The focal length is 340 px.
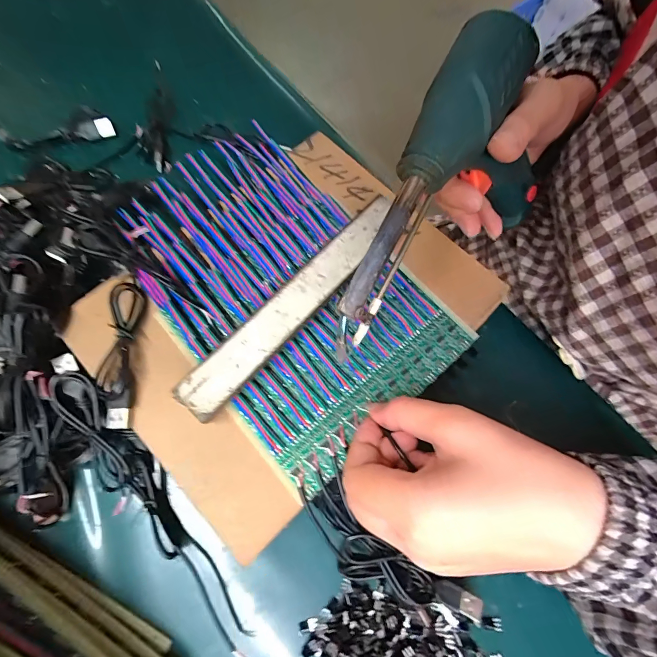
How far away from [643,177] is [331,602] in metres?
0.31

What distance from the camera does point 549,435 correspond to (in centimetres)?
26.3

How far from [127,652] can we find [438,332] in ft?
0.91

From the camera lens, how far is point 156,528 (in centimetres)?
22.4

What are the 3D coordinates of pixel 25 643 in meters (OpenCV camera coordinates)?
(-0.160, 0.166, 0.179)

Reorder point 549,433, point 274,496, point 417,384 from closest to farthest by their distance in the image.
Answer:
point 274,496 < point 417,384 < point 549,433

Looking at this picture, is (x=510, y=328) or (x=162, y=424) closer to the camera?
(x=162, y=424)

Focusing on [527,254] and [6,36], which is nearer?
[527,254]

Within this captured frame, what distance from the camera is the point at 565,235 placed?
0.24m

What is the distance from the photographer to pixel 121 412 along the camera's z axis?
213 mm

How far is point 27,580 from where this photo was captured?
0.21 metres

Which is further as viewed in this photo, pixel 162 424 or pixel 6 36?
pixel 6 36

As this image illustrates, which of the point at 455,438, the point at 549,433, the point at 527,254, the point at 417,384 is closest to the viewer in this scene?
the point at 455,438

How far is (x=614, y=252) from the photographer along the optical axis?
206 millimetres

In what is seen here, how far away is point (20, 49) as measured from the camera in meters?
0.43

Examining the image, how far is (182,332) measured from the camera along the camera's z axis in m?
0.23

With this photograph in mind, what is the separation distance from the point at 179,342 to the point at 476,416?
0.629 feet

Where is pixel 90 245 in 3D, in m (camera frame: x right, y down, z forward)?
(-0.164, -0.057, 0.234)

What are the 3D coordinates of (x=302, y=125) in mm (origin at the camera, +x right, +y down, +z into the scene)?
(-35, -270, 452)

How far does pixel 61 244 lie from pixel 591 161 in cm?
35.5

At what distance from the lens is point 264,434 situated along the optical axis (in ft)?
0.71

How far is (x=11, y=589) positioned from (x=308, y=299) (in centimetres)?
24.4
